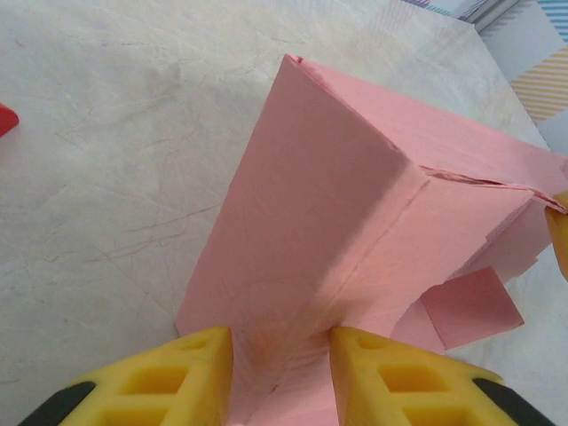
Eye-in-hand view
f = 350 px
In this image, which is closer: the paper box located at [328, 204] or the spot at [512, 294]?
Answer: the paper box located at [328, 204]
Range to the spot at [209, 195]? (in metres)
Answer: around 0.16 m
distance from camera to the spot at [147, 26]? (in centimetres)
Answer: around 18 cm
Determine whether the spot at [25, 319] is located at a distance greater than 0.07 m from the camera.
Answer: yes
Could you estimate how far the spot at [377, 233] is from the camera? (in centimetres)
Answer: around 7 cm
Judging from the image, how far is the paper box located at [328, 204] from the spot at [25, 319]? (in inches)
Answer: around 4 in
